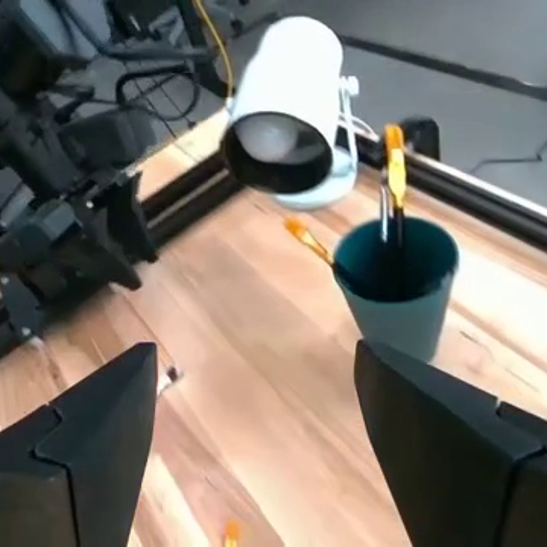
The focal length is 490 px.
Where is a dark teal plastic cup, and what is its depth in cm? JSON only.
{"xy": [395, 281], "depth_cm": 37.3}
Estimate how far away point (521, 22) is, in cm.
208.7
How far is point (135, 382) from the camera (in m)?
0.08
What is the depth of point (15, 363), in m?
0.54
